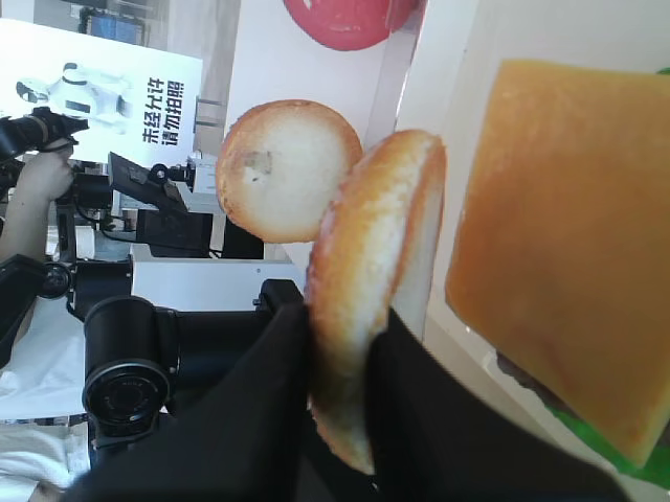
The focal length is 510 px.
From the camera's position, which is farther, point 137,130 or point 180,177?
point 137,130

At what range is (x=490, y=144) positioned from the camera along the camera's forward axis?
0.163m

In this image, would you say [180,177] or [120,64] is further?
[120,64]

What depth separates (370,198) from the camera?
0.360ft

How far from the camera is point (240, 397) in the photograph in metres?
0.079

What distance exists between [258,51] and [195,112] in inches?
86.33

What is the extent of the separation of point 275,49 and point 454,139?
319 millimetres

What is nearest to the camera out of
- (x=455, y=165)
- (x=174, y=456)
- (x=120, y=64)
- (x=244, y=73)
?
(x=174, y=456)

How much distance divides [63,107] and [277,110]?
100.99 inches

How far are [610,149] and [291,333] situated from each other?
9.1 centimetres

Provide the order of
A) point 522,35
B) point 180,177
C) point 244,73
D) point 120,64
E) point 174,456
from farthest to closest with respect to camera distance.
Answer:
point 120,64 > point 180,177 > point 244,73 > point 522,35 > point 174,456

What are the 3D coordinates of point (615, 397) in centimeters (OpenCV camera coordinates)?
(6.7, 3.9, 12.4)

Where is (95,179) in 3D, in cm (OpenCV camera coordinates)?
(-68.5, -15.7, 145.5)

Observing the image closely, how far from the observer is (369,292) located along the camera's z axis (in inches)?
4.07

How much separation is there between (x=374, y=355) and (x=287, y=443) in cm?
2.6

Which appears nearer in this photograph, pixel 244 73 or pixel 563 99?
pixel 563 99

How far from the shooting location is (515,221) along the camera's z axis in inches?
6.03

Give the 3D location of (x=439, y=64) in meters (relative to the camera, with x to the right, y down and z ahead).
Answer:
(0.051, -0.086, 0.260)

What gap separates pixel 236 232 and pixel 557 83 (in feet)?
6.865

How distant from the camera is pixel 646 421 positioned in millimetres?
117

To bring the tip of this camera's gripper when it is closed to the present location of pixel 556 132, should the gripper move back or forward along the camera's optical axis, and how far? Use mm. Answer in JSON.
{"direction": "forward", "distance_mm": 19}

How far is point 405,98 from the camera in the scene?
264 millimetres

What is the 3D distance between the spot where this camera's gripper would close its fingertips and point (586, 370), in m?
0.065

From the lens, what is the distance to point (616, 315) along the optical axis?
12.5cm

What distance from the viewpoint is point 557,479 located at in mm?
55

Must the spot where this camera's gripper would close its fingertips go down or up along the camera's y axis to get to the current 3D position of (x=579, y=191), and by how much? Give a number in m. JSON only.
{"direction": "up", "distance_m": 0.036}

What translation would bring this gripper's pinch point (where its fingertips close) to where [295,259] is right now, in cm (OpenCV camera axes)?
(-3.8, -0.3, 33.5)
